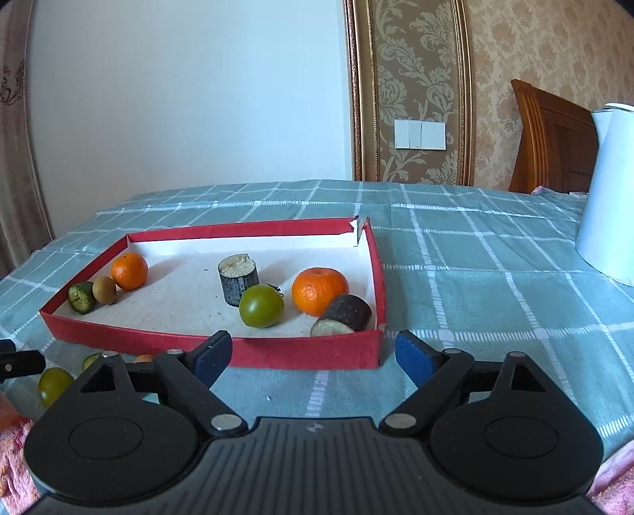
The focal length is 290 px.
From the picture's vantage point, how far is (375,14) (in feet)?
2.027

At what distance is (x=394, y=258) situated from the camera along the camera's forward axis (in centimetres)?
32.1

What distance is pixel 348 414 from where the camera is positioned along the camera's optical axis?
15.6 cm

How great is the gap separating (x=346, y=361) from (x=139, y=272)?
23.6cm

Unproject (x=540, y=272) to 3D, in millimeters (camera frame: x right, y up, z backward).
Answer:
(262, -10, -271)

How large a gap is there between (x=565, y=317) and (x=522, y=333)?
0.219ft

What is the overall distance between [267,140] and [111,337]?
0.801 m

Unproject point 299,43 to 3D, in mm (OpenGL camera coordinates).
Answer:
(-46, 668, -718)

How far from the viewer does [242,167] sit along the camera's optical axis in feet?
2.910

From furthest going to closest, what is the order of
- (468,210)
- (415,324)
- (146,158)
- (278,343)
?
(146,158), (468,210), (415,324), (278,343)

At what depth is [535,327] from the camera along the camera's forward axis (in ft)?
0.652

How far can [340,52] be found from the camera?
2.428 ft

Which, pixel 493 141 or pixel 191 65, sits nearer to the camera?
pixel 191 65

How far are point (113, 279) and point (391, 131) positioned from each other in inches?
31.37

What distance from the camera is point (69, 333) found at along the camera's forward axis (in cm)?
19.5

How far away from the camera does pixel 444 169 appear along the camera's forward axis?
855 mm

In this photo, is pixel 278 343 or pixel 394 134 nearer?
pixel 278 343

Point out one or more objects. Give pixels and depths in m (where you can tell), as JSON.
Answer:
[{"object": "green round fruit", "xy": [54, 386]}, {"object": "green tomato", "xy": [262, 306], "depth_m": 0.216}]
